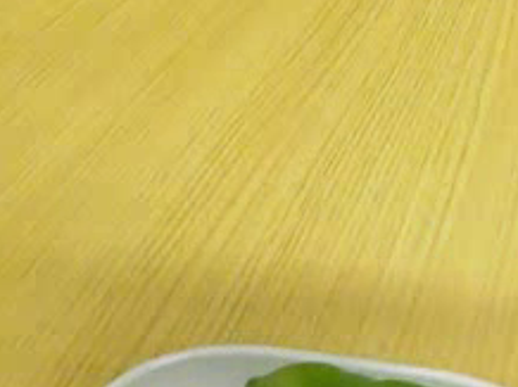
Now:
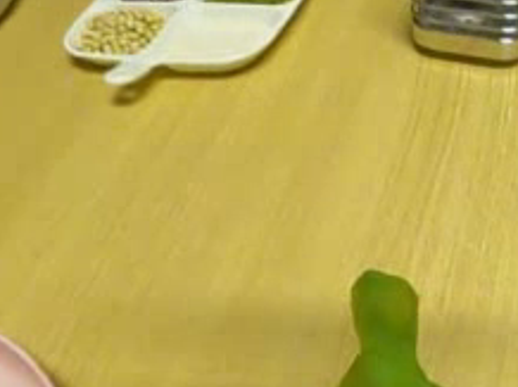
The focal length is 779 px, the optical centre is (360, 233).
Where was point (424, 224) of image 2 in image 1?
[303, 110]
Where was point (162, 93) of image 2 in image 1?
out of view
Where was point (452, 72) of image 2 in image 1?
out of view
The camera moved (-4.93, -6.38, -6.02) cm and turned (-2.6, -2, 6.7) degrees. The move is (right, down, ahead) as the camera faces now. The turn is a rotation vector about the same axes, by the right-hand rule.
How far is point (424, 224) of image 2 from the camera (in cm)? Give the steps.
In image 1: (303, 110)
Lens distortion: too large to triangulate
Depth ≈ 36.8 cm
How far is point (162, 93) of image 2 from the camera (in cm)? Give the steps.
In image 1: out of view, so can't triangulate
Depth ≈ 46.0 cm
